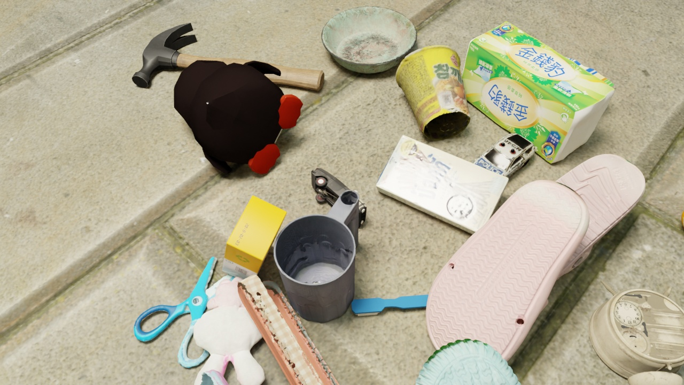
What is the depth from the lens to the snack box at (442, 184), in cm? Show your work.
Edges: (388, 159), (494, 208)
Actual span across the line of sight ≈ 15.1 cm
Apparent span = √((494 − 388)² + (208 − 159)²) = 117 px
Focal length ≈ 490 px
Distance = focal length × actual span / apparent span = 490 × 15.1 / 117 = 63.2 cm
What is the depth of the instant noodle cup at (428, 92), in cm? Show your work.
Edges: (424, 47), (440, 138)
Actual span across the line of sight ≈ 13.4 cm
Apparent span = √((440 − 424)² + (138 − 47)²) = 92 px
Distance = focal length × actual span / apparent span = 490 × 13.4 / 92 = 71.4 cm
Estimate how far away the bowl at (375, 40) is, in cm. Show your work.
Edges: (321, 40), (416, 40)
Actual span across the line of sight ≈ 15.9 cm
Apparent span = 416 − 321 = 95 px
Distance = focal length × actual span / apparent span = 490 × 15.9 / 95 = 82.0 cm
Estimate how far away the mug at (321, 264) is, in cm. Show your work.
Edges: (343, 192), (335, 318)
Actual span across the line of sight ≈ 14.1 cm
Apparent span = √((343 − 335)² + (318 − 192)²) = 126 px
Distance = focal length × actual span / apparent span = 490 × 14.1 / 126 = 54.8 cm
